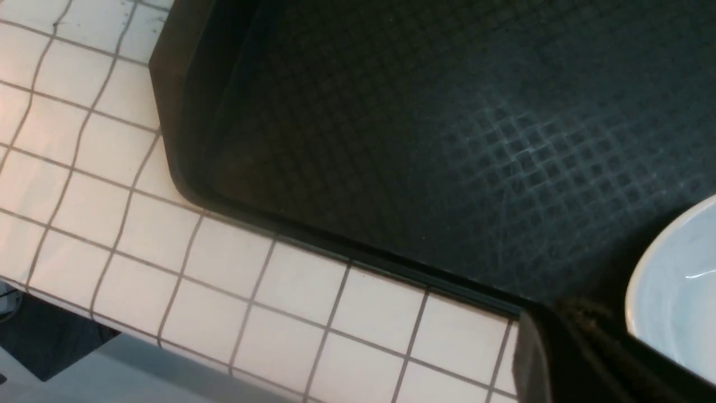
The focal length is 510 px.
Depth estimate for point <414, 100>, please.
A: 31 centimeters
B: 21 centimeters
A
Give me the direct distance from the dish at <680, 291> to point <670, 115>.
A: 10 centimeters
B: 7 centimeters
A
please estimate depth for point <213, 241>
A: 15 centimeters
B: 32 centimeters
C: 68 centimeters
B
